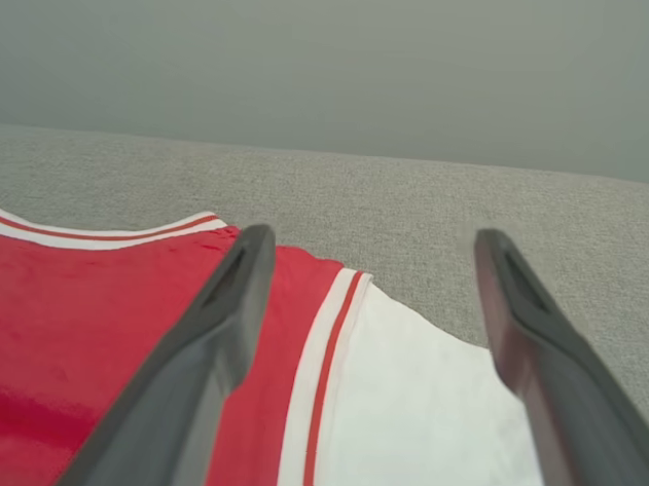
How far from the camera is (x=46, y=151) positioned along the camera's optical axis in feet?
1.150

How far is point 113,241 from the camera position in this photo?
0.269m

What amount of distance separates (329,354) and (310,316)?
0.021 m

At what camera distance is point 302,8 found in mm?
498

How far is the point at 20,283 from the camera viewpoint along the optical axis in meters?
0.243

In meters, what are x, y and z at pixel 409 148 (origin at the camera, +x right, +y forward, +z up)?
(0.103, 0.595, 0.114)

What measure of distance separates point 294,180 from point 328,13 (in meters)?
0.255

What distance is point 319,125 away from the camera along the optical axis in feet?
1.936

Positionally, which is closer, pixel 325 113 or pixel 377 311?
pixel 377 311

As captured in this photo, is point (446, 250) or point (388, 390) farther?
point (446, 250)

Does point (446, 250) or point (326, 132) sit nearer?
point (446, 250)

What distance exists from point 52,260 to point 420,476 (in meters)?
0.197

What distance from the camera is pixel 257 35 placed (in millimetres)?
525

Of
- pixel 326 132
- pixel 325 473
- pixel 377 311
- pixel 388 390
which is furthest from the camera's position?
pixel 326 132

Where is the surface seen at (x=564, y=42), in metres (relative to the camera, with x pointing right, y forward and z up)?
(0.247, 0.487, 0.206)

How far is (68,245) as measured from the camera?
10.48 inches

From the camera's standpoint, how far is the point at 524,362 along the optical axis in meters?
0.079

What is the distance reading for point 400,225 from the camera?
0.979 ft

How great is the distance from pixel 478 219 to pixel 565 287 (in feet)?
0.219

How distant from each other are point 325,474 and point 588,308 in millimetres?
160

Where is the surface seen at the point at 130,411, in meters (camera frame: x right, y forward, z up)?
(-0.025, 0.069, -0.022)

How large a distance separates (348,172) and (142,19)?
33.6cm

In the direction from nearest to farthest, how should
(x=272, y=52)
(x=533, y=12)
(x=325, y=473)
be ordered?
1. (x=325, y=473)
2. (x=533, y=12)
3. (x=272, y=52)
